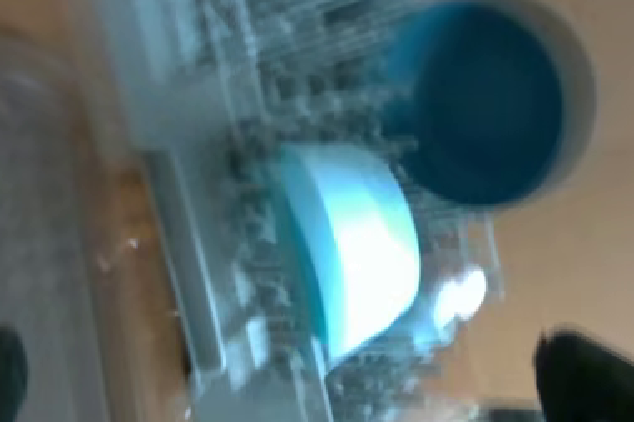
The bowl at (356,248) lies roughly 0.214 m from the fingertips.
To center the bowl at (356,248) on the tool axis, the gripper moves 0.041 m right and 0.104 m down.
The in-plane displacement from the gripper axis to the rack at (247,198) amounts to 0.022 m left and 0.088 m down.
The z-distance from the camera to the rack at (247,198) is 0.324 m.
